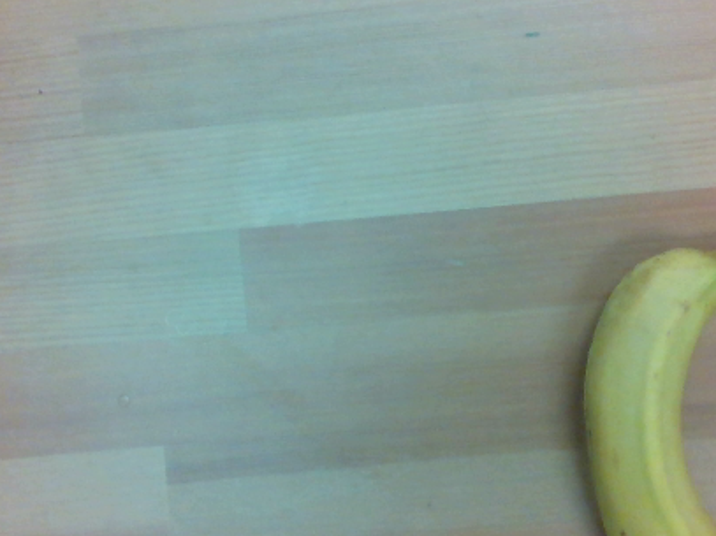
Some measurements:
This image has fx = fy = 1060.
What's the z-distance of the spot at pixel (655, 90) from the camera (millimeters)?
401mm

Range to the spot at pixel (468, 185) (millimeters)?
400mm

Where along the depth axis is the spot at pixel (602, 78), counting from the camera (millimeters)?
401mm

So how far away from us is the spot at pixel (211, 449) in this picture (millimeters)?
399mm

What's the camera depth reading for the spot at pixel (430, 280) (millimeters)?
400mm

